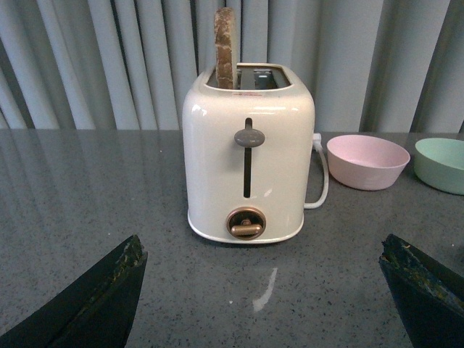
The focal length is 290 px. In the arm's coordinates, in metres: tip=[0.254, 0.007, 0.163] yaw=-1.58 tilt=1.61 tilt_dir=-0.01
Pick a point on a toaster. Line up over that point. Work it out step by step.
Toaster: pixel (246, 160)
Spot straight below the gripper: below the image
Offset right in the image ≈ 0.006 m
Offset up in the image ≈ 0.148 m
Image right, in the arm's axes = (cos(yaw), sin(yaw)) = (cos(-1.58), sin(-1.58)) = (-0.009, -1.000)
Image up, in the arm's axes = (-sin(yaw), cos(yaw)) = (1.000, -0.009)
Move = offset right × image right + offset up × image up = 0.006 × (-0.009, -1.000) + 0.148 × (1.000, -0.009) = (0.148, -0.007) m
Goal = tip + move = (0.254, 0.007) + (0.148, -0.007) = (0.402, 0.000) m
Distance to move = √(0.148² + (-0.007)²) = 0.148 m
Lined up already (within 0.02 m)? 0.148 ≥ 0.02, so no
